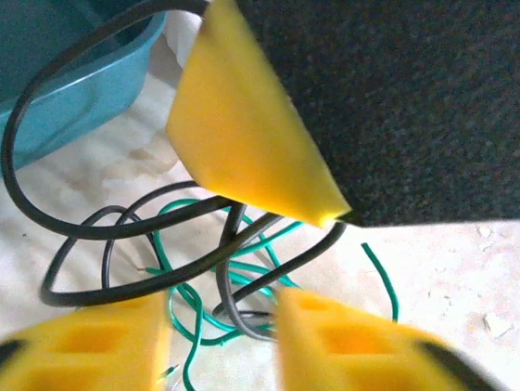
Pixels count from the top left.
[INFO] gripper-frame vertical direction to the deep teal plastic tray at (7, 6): Up.
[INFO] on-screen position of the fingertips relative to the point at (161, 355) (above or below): Above.
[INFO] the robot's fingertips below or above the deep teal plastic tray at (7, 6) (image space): Below.
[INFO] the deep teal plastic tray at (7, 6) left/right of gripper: Left.
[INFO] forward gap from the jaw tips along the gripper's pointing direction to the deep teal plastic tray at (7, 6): 19 cm.
